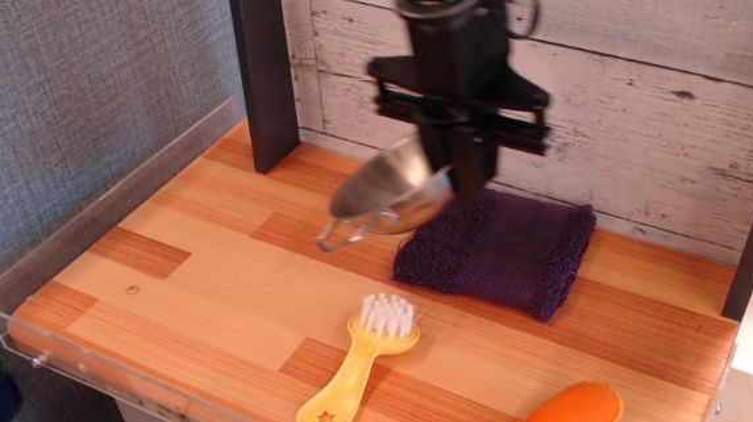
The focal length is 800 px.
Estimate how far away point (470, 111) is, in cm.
39.3
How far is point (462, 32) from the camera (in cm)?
35.8
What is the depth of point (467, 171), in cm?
41.2
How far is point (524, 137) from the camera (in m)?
0.386
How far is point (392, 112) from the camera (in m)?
0.426
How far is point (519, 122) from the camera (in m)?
0.392
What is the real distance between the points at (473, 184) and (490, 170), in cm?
2.3
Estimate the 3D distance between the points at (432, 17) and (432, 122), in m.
0.065
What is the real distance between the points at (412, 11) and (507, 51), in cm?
6.6
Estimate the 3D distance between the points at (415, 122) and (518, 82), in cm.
5.7
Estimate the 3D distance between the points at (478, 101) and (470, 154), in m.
0.030
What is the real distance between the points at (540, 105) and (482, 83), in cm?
3.5
